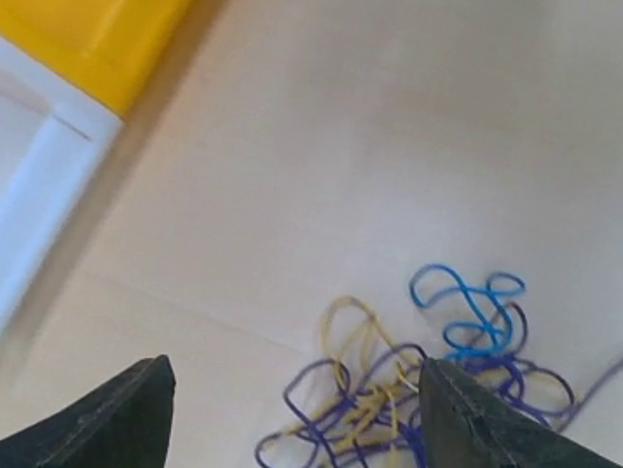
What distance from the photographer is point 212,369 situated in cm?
30.4

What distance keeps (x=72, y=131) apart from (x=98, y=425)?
22.3cm

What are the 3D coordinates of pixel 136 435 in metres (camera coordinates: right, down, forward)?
(-0.030, 0.035, 0.116)

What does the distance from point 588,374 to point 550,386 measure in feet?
0.055

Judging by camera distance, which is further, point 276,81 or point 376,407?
point 276,81

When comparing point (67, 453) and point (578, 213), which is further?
point (578, 213)

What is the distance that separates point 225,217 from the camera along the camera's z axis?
32.1 centimetres

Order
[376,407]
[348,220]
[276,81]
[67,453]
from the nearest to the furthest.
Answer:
1. [67,453]
2. [376,407]
3. [348,220]
4. [276,81]

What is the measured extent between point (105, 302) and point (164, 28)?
128 millimetres

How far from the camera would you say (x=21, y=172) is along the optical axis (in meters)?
0.290

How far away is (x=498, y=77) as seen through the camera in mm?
318

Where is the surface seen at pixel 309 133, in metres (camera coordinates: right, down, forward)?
(-0.001, -0.046, 0.326)

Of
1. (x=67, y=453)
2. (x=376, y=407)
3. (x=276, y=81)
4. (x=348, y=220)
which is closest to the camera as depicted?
(x=67, y=453)

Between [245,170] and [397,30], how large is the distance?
3.85 inches

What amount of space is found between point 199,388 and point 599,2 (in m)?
0.253

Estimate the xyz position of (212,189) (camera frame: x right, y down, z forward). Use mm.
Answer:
(-47, -20, 326)

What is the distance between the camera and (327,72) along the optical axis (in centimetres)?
33.2

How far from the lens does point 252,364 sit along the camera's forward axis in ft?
0.989

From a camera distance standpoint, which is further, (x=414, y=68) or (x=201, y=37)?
(x=201, y=37)

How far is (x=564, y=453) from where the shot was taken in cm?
8.7

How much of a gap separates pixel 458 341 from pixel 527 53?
0.137 metres

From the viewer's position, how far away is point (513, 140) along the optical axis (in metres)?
0.310

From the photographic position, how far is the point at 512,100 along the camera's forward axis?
0.315 metres
